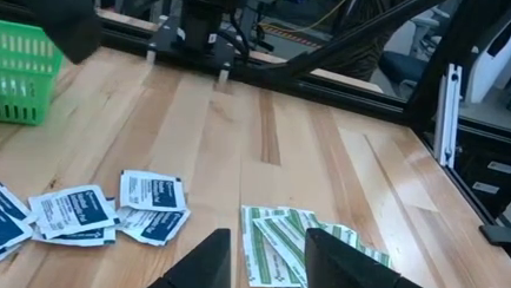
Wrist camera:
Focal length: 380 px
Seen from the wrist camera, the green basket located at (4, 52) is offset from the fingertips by 25 cm left.
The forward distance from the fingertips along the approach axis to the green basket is 31 cm.
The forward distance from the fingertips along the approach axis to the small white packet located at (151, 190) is 19 cm.
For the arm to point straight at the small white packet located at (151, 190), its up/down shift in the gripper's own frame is 6 cm down.
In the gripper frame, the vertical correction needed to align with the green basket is 5 cm up.
